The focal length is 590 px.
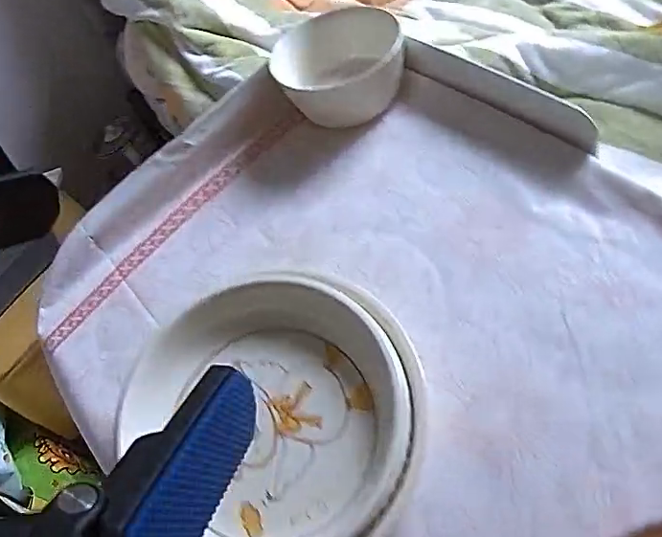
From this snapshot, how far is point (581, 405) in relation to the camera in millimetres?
296

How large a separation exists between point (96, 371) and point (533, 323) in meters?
0.31

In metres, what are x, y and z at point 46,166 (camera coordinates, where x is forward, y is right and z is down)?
(1.341, -0.727, -0.229)

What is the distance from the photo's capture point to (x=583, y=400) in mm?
296

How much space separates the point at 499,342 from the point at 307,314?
0.372 ft

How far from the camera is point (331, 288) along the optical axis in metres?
0.33

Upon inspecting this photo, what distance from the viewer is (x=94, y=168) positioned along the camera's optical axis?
4.669 ft

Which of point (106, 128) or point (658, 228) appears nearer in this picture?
point (658, 228)

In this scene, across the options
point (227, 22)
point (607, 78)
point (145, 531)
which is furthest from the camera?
point (227, 22)

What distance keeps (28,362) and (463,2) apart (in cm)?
95.9

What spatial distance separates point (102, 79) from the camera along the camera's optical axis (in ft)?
4.37

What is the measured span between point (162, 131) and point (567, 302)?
4.107 ft

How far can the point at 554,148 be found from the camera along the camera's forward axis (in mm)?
390

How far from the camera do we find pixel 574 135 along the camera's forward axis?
0.38 m

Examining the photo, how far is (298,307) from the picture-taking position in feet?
1.14

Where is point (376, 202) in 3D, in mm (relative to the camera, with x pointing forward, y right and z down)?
(418, 33, -47)

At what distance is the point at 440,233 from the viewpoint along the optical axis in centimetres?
38.7

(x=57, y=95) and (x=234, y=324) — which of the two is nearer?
(x=234, y=324)

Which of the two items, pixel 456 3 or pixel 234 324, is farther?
pixel 456 3

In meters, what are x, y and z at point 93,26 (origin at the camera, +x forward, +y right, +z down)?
(1.240, -0.595, -0.541)

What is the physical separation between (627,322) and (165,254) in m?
0.34

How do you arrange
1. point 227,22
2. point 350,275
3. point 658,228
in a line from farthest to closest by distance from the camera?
point 227,22
point 350,275
point 658,228

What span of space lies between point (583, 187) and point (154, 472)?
347 millimetres
